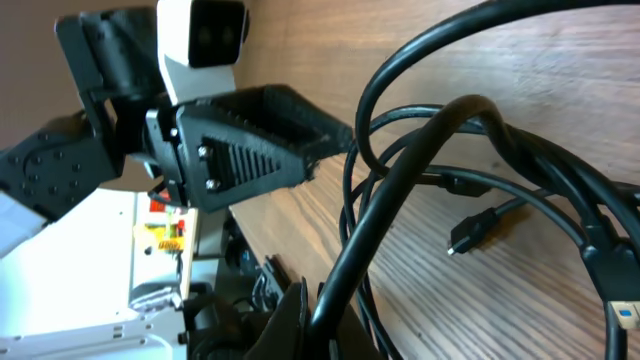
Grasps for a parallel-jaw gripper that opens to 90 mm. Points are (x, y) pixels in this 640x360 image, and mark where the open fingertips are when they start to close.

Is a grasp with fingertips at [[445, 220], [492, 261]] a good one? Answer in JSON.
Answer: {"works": true}

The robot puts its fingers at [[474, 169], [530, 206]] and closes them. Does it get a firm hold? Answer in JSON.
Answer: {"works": false, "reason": "slips"}

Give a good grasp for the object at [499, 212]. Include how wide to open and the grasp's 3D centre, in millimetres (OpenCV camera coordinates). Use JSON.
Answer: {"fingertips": [[462, 206], [495, 253]], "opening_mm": 41, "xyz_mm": [118, 36, 235]}

